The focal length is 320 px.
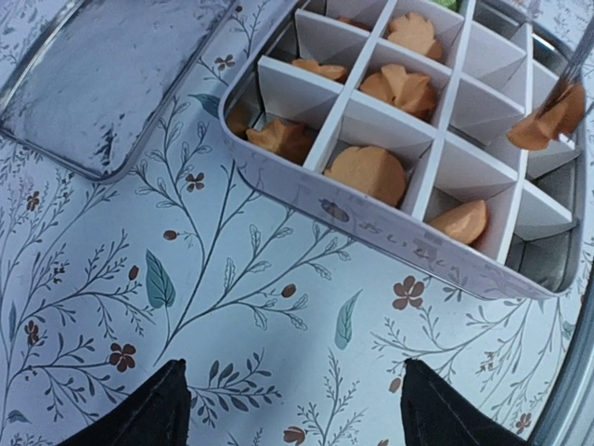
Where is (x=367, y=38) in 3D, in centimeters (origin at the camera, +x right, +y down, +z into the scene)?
(3.7, -9.1, 14.0)

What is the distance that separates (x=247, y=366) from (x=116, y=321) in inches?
3.11

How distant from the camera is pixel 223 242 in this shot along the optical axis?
0.542 ft

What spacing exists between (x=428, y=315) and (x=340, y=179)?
8.8 centimetres

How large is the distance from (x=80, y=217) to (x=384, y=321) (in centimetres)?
19.0

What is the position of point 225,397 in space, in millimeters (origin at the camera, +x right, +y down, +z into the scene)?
(-37, 94, 147)

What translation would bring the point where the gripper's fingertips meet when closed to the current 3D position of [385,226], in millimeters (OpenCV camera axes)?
(38, -49, 35)

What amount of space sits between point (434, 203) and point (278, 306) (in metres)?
0.10

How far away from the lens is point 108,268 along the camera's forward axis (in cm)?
16.1

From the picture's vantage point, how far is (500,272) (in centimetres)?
11.1

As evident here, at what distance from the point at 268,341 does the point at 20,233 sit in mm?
187

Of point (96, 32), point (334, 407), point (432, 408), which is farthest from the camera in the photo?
point (96, 32)

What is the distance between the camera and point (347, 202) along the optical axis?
0.12m

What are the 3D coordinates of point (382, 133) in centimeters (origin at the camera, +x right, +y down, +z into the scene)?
(4.2, -4.0, 14.2)

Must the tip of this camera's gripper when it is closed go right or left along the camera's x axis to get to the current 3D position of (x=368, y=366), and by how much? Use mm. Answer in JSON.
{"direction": "right", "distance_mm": 38}

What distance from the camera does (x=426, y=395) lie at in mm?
73

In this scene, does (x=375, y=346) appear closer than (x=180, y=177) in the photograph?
Yes

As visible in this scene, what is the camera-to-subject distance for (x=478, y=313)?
0.16m

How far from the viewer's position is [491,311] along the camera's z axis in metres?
0.16

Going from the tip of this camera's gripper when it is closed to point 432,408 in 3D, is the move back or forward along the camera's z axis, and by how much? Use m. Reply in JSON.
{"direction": "back", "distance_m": 0.025}

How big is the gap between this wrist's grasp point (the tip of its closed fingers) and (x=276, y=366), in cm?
6.3

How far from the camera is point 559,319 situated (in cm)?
15.4

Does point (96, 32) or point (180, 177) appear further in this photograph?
point (96, 32)

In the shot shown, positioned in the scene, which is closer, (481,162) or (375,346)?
(481,162)

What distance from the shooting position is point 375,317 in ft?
0.51

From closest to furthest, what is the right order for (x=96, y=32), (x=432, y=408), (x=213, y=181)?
(x=432, y=408) → (x=213, y=181) → (x=96, y=32)

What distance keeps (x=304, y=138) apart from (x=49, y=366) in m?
0.21
